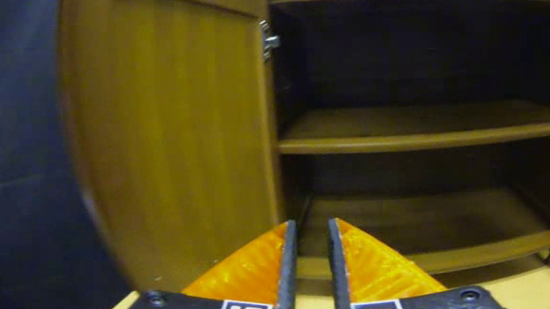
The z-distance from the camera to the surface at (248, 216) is 0.369 m.
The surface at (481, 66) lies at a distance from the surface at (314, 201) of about 0.567 m.
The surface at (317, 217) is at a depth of 0.707 m.
